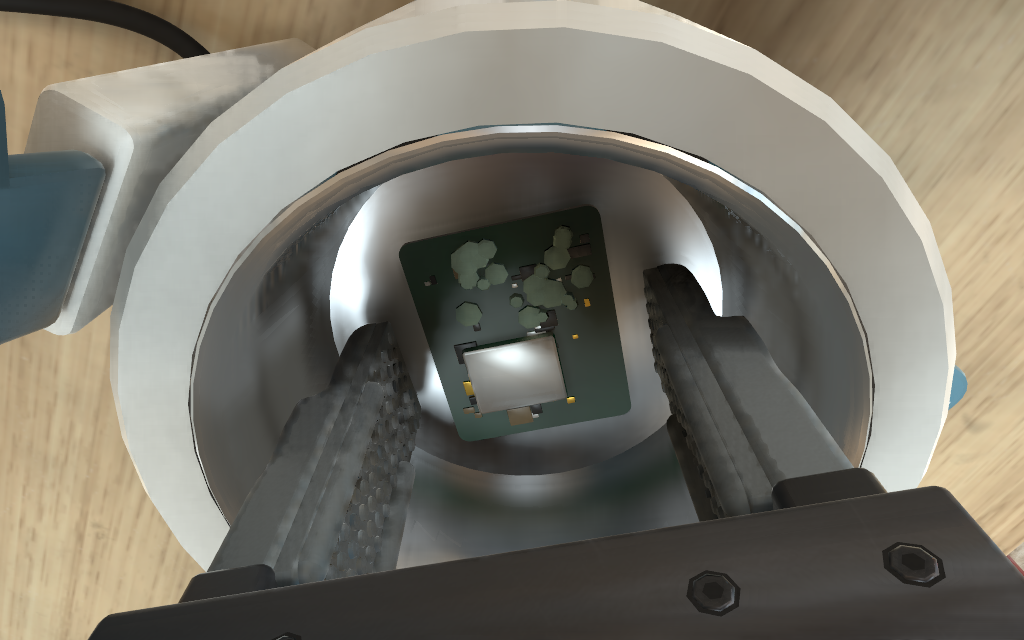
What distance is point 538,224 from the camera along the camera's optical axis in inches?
5.51

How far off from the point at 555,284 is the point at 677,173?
0.203 ft

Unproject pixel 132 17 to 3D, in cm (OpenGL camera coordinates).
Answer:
(-9.9, 7.9, -15.9)

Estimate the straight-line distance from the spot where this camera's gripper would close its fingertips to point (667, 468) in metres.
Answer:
0.051

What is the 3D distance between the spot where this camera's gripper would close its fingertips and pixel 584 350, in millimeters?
16

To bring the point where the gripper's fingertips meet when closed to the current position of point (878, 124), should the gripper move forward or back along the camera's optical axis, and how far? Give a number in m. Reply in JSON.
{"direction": "forward", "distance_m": 0.029}

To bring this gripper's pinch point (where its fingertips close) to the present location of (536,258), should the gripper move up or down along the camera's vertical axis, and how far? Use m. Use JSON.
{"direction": "up", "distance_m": 0.020}

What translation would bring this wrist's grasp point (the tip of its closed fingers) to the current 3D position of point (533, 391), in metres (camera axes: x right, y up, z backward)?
(0.002, -0.013, -0.005)

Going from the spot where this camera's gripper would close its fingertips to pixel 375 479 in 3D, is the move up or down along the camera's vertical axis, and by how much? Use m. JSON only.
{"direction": "down", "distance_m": 0.025}

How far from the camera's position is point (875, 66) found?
17.5cm

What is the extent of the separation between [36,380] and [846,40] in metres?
0.296

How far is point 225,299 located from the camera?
9.5cm

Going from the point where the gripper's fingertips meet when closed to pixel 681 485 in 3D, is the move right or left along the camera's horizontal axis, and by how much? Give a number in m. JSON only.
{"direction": "right", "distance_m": 0.040}

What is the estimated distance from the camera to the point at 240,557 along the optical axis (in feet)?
0.289

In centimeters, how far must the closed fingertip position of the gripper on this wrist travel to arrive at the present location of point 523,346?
0.1

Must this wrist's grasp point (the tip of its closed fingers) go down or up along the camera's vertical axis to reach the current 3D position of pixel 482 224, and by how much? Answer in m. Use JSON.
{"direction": "up", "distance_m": 0.028}

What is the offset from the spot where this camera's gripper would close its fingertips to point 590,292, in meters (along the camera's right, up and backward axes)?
(0.016, 0.013, 0.005)

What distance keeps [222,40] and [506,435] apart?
138 millimetres

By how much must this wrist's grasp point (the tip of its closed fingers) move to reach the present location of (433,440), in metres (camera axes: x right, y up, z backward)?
(-0.026, -0.029, -0.021)

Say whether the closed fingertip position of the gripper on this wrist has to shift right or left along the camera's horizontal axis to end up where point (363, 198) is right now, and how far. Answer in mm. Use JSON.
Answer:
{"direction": "left", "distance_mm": 35}
